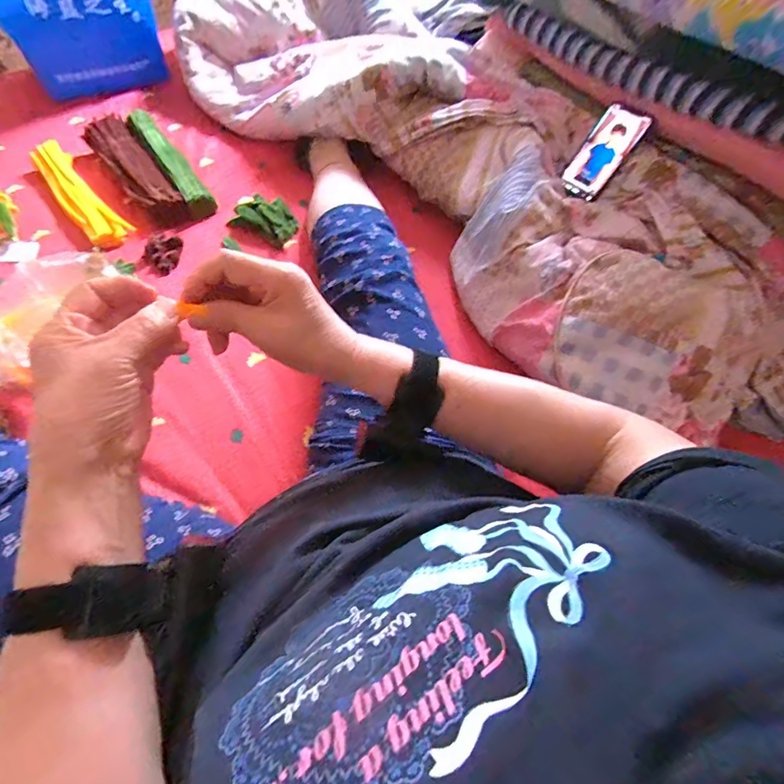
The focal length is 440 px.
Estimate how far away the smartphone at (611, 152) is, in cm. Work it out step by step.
Edges: (632, 112), (571, 195)
Actual size across the view ≈ 15.2 cm
Size in pixels = √((632 − 571)² + (195 − 112)²) = 103 px
Depth = focal length × actual size ÷ size in pixels = 440 × 15.2 ÷ 103 = 64.9 cm
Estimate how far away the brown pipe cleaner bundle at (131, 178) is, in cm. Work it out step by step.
Edges: (95, 119), (177, 227)
Actual size across the view ≈ 24.5 cm
Size in pixels = √((177 − 95)² + (227 − 119)²) = 136 px
Depth = focal length × actual size ÷ size in pixels = 440 × 24.5 ÷ 136 = 79.3 cm
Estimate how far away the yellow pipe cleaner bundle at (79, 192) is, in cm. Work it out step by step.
Edges: (35, 148), (121, 245)
Actual size across the view ≈ 22.3 cm
Size in pixels = √((121 − 35)² + (245 − 148)²) = 130 px
Depth = focal length × actual size ÷ size in pixels = 440 × 22.3 ÷ 130 = 75.5 cm
